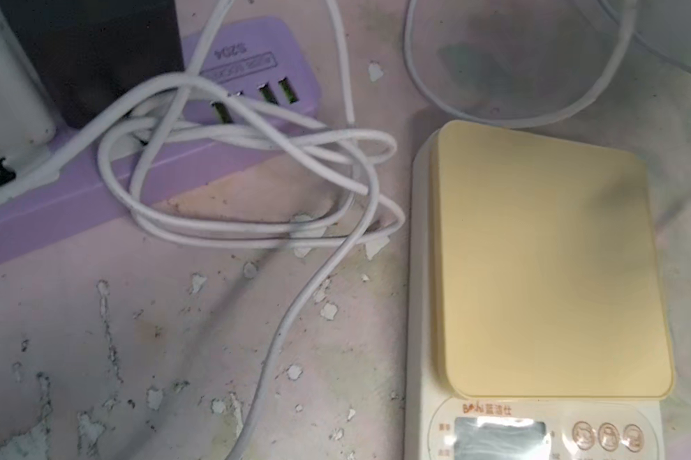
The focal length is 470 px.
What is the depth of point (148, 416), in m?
0.19
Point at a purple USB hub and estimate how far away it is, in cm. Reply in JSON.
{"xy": [254, 62], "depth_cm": 20.6}
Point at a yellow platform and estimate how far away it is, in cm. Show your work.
Pixel: (547, 283)
Edges: (552, 138), (552, 398)
Size in pixels = 398 - 138 = 260 px
True size ≈ 12.1 cm
Depth = focal length × true size / size in pixels = 470 × 12.1 / 260 = 21.9 cm
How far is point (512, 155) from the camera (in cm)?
23.2
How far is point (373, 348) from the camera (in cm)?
22.4
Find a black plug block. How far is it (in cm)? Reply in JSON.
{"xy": [100, 39], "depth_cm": 14.5}
